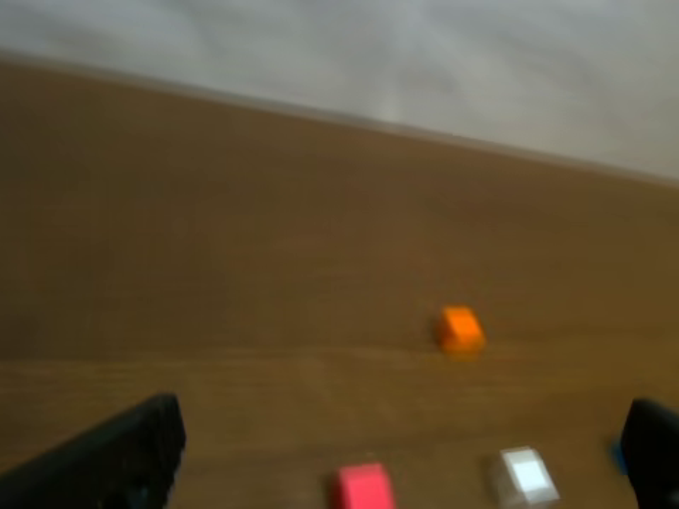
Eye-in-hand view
If the end effector should aim straight at the white cube at (x=525, y=488), what in-plane move is needed? In m, please.
right 0.075 / down 0.195
If I wanted my jaws lined up with the orange cube at (x=461, y=340), how far would I slide sideways? In m, please.
right 0.038
Would the white cube at (x=525, y=488) remain out ahead of the end effector after it moves 0.05 metres forward? (yes/no)
Yes
